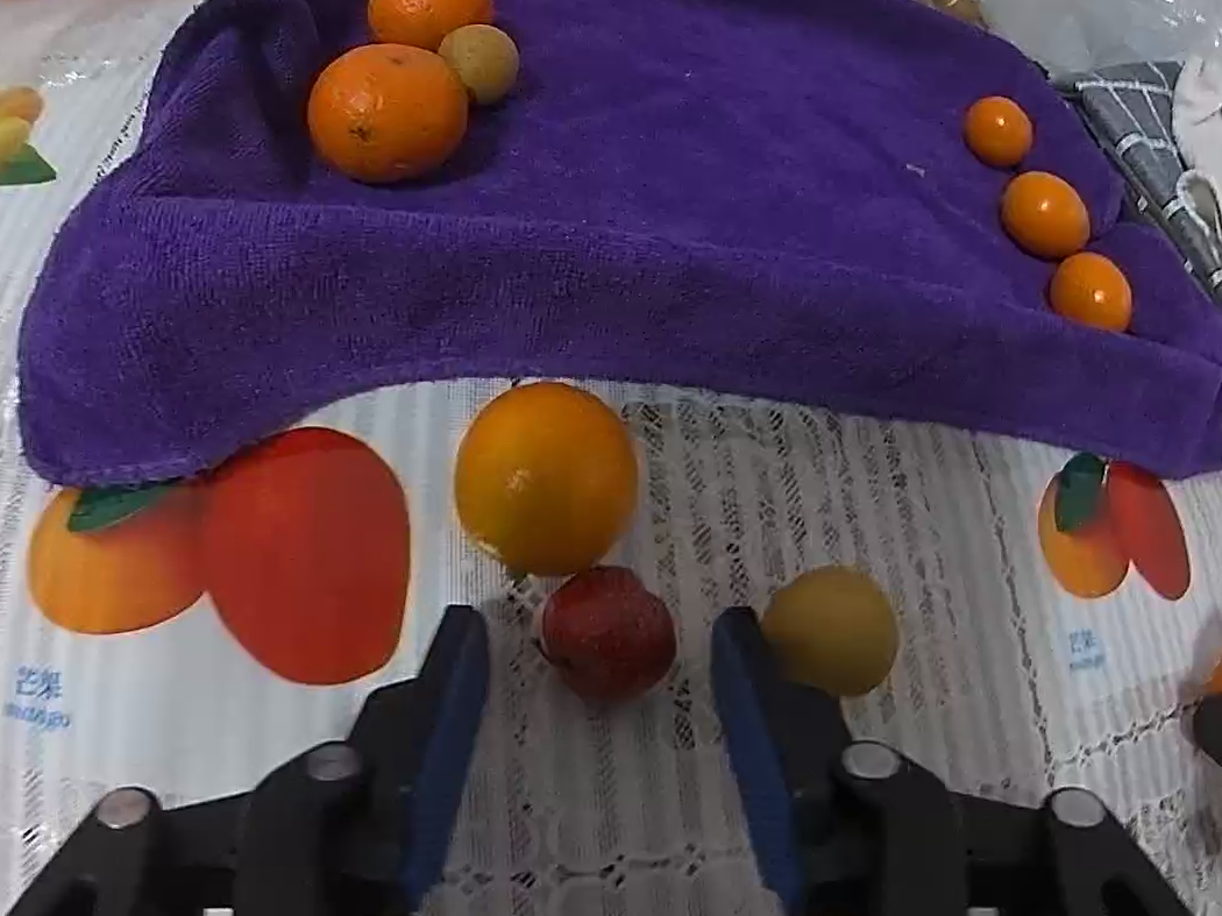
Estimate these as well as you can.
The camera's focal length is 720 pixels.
Suppose the photo is turned upside down. Does the small greenish-brown round fruit at <483, 54> end up nearer the top than the small dark red fruit at <606, 632>?
no
Towing the small dark red fruit at <606, 632> and the small greenish-brown round fruit at <483, 54> away from the lens together, is the small greenish-brown round fruit at <483, 54> the trailing one?
no
